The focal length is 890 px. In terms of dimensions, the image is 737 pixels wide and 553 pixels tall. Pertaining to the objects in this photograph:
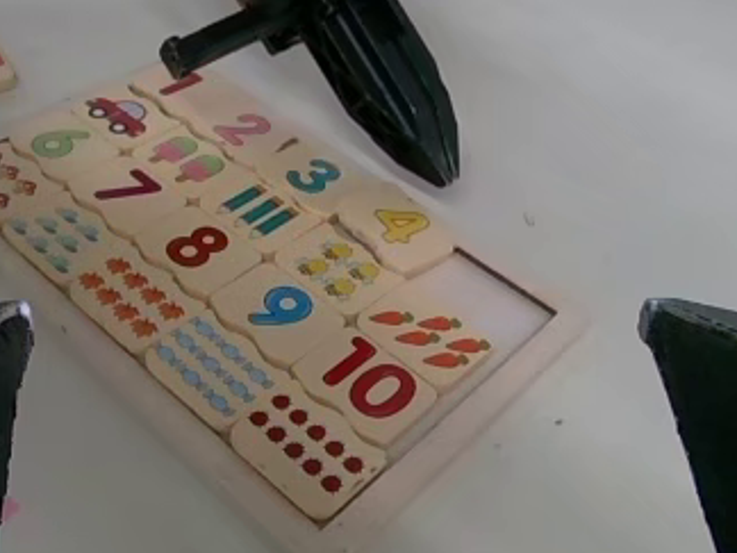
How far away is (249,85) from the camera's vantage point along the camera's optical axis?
36.0cm

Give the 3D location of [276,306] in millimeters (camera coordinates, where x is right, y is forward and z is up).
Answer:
(-29, 272, -9)

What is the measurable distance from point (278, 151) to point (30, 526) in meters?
0.166

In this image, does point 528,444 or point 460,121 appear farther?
point 460,121

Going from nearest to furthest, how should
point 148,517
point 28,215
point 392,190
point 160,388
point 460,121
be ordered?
point 148,517 < point 160,388 < point 28,215 < point 392,190 < point 460,121

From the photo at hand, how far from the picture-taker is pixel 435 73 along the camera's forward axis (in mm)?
323

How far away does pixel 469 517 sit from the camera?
0.774ft

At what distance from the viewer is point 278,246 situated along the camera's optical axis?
29.2 cm

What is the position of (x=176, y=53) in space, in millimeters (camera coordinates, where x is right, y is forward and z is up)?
(-66, 299, 77)

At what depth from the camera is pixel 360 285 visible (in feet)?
0.937

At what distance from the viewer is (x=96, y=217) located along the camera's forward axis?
0.287 meters

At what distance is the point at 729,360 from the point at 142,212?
0.233 metres

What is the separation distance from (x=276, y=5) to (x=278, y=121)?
0.163ft

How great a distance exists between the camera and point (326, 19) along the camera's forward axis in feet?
1.004

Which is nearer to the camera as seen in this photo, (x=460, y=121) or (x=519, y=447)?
(x=519, y=447)

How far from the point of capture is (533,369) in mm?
277

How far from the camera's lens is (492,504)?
0.240 meters

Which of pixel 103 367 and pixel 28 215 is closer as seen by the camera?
pixel 103 367

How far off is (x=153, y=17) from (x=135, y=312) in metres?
0.182

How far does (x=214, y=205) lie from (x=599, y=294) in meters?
0.132

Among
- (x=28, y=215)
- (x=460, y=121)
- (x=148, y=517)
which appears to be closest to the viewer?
(x=148, y=517)

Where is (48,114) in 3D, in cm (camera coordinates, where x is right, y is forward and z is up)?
(-12.1, 32.3, 6.1)

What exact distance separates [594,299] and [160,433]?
0.152 m
